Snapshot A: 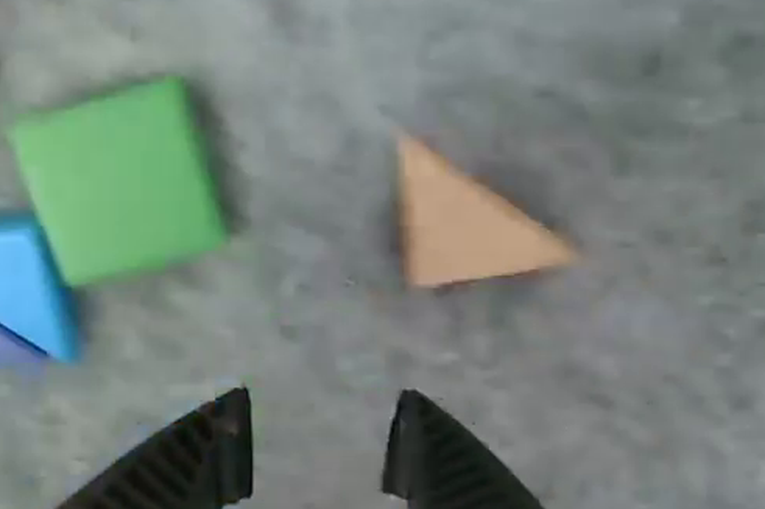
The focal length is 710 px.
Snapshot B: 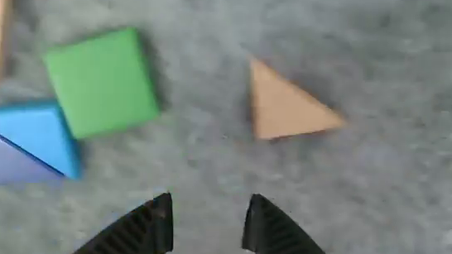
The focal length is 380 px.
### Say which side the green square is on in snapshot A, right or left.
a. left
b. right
a

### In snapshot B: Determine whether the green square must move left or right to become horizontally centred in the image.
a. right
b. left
a

